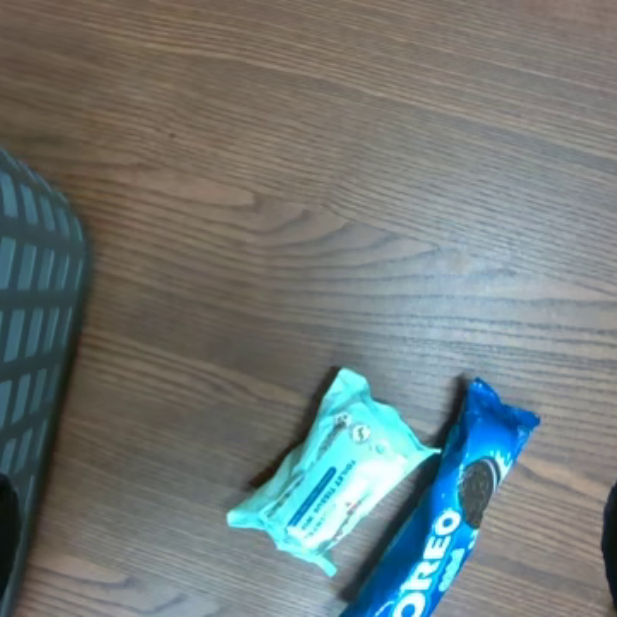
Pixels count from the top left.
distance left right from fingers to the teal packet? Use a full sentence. The off-center distance of the teal packet from the gripper centerline is 3.6 centimeters to the right.
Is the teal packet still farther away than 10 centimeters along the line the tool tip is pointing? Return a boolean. true
